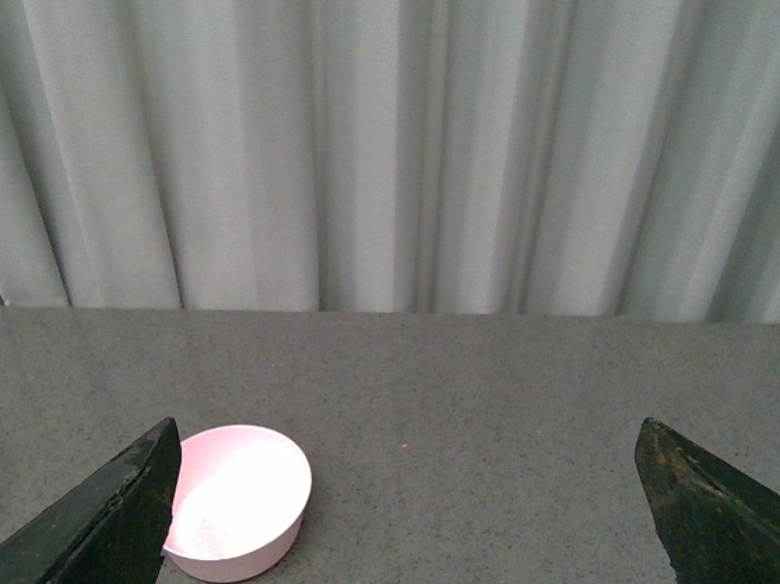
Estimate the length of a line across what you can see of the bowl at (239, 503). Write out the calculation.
Actual span ≈ 12.0 cm
Opposite edges: (225, 582), (254, 426)
Apparent span = √((254 − 225)² + (582 − 426)²) = 159 px
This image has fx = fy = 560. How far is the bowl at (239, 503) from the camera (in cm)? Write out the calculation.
Depth = focal length × actual span ÷ apparent span = 560 × 12.0 ÷ 159 = 42.3 cm
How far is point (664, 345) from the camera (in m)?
0.632
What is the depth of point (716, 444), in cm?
49.6
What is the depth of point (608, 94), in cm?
57.4
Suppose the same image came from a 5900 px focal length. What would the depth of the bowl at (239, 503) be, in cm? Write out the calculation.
Depth = focal length × actual span ÷ apparent span = 5900 × 12.0 ÷ 159 = 445.3 cm
